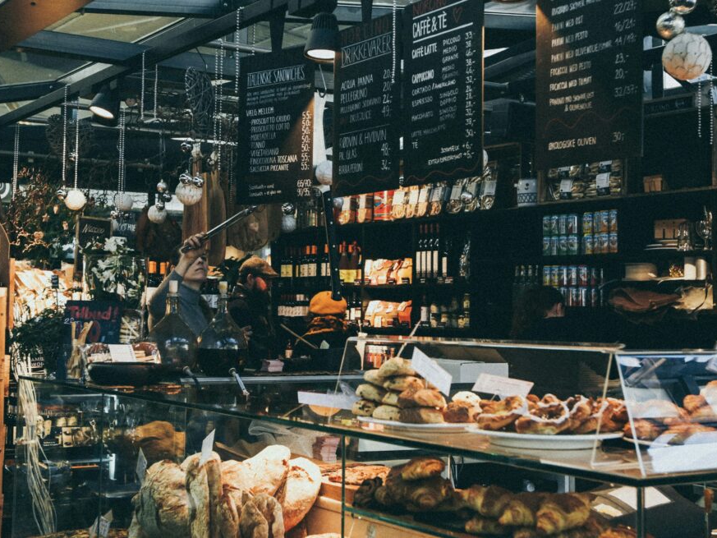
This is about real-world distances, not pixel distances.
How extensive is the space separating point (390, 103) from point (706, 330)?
267 centimetres

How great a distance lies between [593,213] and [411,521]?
15.9 feet

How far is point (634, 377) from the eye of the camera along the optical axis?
5.93 feet

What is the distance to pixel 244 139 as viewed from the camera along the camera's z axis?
5.90 metres

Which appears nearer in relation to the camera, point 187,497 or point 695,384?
point 695,384

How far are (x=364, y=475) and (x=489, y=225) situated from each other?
540 cm

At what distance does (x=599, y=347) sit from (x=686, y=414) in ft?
0.98

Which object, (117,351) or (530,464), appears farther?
(117,351)

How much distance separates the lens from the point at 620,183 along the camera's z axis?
21.0 ft

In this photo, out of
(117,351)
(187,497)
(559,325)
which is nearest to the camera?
(187,497)

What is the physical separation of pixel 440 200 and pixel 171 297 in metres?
4.47

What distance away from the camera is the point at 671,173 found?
624 centimetres

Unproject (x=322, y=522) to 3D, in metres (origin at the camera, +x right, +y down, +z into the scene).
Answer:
(-0.10, 0.72, 2.69)

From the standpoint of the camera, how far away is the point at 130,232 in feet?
37.6

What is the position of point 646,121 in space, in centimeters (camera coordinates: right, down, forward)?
(198, -101, 643)

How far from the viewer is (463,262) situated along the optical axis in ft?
25.1

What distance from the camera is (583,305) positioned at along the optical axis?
265 inches

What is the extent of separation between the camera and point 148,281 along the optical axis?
24.3 ft

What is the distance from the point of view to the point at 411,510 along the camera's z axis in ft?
7.25

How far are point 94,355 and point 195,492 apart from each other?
3.47 feet

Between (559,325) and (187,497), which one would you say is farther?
(559,325)

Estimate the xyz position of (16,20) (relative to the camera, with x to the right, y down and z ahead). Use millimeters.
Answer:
(-1322, -964, 3684)

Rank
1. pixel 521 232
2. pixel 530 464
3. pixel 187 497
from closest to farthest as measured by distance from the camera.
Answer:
pixel 530 464
pixel 187 497
pixel 521 232
